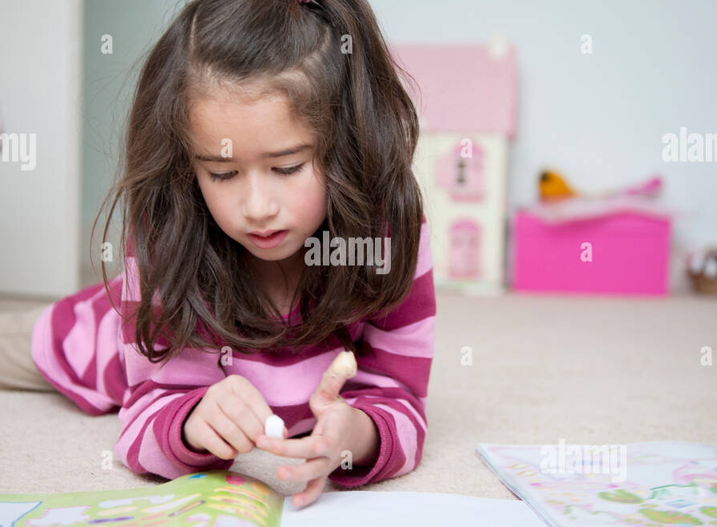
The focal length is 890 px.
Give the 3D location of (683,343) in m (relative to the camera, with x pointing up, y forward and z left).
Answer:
(-0.14, 1.60, -0.58)

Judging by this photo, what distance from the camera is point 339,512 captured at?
0.68 m

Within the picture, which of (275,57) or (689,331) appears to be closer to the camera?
(275,57)

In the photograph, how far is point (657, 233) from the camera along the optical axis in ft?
7.68

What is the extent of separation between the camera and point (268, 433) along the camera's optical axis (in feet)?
2.10

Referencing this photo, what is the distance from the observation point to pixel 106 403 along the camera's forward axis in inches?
39.1

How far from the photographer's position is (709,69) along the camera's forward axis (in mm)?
2514

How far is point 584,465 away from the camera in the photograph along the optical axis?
0.82 m

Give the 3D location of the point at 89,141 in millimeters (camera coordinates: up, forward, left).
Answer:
(352, 2559, 776)

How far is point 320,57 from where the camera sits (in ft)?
2.35

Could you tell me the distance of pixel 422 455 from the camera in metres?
0.86

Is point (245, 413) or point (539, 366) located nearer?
point (245, 413)

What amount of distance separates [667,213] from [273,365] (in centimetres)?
177

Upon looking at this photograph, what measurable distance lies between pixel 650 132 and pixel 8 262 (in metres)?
1.74

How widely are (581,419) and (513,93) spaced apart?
59.4 inches

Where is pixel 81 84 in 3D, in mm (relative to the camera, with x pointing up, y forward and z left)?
(451, 2243, 697)

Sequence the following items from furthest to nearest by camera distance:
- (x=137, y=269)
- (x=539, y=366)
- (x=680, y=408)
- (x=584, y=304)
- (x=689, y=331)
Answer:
(x=584, y=304) → (x=689, y=331) → (x=539, y=366) → (x=680, y=408) → (x=137, y=269)

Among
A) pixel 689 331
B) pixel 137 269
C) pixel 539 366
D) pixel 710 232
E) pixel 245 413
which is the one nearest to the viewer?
pixel 245 413

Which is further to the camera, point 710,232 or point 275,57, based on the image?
point 710,232

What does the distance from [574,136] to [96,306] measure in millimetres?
1835

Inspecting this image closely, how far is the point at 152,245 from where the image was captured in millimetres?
775

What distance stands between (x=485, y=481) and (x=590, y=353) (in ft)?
2.40

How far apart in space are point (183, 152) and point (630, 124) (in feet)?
6.67
